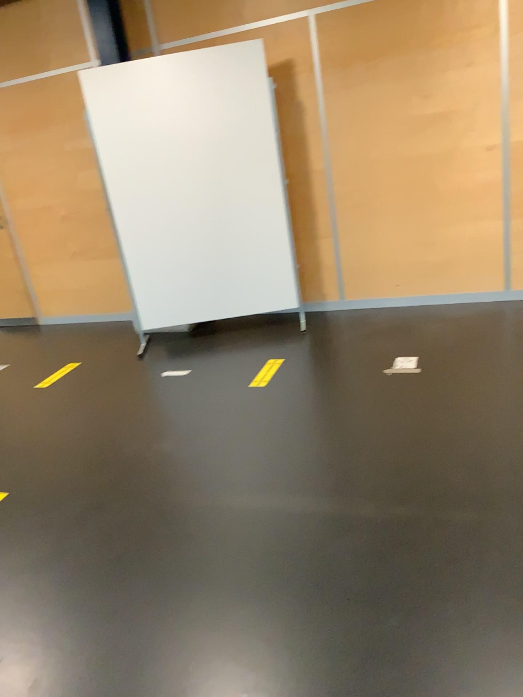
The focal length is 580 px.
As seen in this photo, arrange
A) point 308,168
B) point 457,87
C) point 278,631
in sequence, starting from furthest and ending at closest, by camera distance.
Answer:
point 308,168 > point 457,87 > point 278,631

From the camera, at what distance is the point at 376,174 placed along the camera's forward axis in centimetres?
407

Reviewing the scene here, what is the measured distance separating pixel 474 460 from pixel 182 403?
1656 mm

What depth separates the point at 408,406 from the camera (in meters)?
2.91

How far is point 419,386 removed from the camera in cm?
308

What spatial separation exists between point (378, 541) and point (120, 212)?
2.96 m

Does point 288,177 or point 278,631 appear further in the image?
point 288,177

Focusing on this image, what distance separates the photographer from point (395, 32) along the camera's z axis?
12.2ft

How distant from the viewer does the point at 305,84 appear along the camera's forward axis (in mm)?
3992

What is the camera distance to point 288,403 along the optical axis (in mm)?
3154

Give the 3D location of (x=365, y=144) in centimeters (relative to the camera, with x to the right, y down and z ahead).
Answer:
(73, -137, 402)

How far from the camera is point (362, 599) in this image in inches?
71.0

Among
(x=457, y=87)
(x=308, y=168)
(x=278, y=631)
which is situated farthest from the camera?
(x=308, y=168)

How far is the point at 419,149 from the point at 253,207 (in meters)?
1.19

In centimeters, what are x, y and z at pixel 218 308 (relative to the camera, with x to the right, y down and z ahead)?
(-32, -25, 433)

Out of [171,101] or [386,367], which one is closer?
[386,367]

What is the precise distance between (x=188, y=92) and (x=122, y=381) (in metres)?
1.95

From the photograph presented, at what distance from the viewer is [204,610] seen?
1.86m

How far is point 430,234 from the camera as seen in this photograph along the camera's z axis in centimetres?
411

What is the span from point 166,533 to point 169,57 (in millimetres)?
3010

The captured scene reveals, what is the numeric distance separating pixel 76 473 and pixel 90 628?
1.04 metres

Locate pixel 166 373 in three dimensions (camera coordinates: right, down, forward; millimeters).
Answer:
(-621, 212, 3814)

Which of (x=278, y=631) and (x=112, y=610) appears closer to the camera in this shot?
(x=278, y=631)
